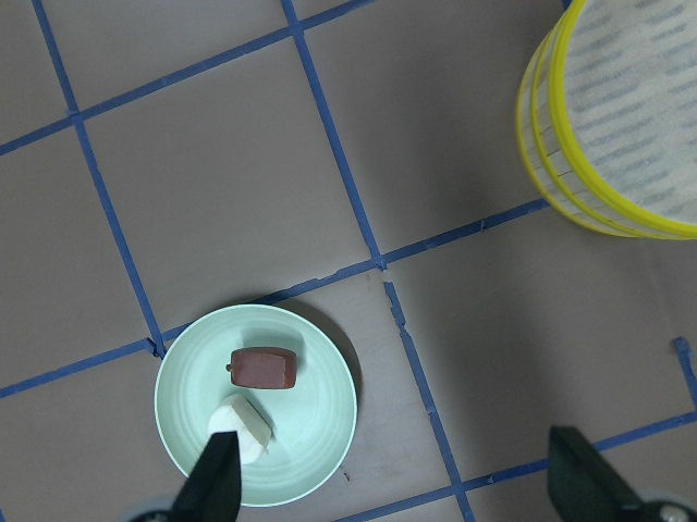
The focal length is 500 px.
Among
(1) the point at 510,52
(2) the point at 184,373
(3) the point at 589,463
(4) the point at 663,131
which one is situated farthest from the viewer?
(2) the point at 184,373

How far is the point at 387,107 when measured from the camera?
484 millimetres

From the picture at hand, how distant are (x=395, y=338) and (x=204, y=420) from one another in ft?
0.69

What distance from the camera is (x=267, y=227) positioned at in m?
0.50

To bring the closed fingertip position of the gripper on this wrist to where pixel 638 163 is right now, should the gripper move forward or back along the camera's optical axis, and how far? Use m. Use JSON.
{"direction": "forward", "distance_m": 0.221}

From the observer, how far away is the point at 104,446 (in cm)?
52.7

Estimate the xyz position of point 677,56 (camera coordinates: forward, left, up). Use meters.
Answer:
(0.377, -0.245, 0.156)

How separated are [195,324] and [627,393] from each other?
0.42 m

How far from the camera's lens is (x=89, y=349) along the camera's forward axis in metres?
0.52

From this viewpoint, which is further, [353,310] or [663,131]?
[353,310]

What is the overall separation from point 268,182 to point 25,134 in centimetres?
25.8

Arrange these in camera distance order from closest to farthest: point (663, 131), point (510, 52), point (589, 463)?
point (589, 463), point (663, 131), point (510, 52)

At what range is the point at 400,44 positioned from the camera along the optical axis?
48.0 centimetres

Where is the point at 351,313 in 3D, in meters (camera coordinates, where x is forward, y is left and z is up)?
(0.498, 0.000, -0.050)

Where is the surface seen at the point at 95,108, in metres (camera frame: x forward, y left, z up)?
(0.508, 0.258, 0.156)

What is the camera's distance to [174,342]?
0.48 metres

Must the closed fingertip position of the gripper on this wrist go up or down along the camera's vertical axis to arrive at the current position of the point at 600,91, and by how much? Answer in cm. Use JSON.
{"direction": "up", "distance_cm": 18.7}

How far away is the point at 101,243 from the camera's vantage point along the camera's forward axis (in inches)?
20.29

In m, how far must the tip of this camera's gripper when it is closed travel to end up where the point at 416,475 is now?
0.38

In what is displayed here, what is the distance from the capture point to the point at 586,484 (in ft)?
0.40

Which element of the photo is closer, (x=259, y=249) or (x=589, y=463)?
(x=589, y=463)

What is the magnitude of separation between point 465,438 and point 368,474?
0.10 m

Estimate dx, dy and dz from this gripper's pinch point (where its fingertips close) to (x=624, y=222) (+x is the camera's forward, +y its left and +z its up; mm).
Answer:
(217, -191, 88)

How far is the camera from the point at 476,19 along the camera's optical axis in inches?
18.60

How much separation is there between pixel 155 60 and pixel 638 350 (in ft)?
1.79

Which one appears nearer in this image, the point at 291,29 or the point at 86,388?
the point at 291,29

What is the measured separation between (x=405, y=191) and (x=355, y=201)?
0.05m
